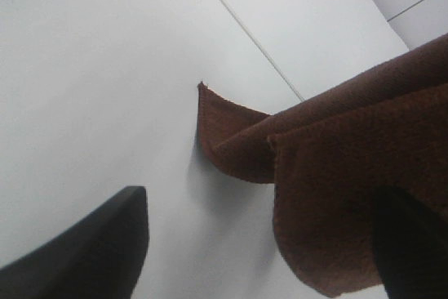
From the viewpoint of this photo, the dark brown towel at 427,122 is 0.108 m away.
Seen from the wrist camera, the dark brown towel at 427,122 is offset from the fingertips by 0.043 m right.
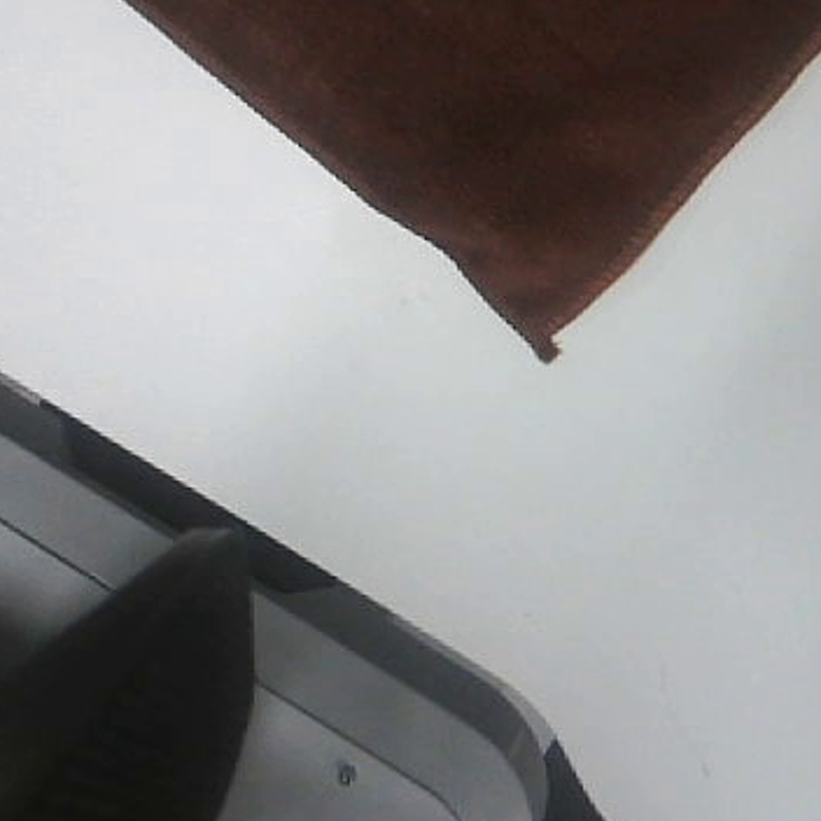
From the viewpoint of this photo, the dark brown towel at 516,8 is 0.294 m away.
Seen from the wrist camera, the dark brown towel at 516,8 is offset from the fingertips by 0.003 m left.
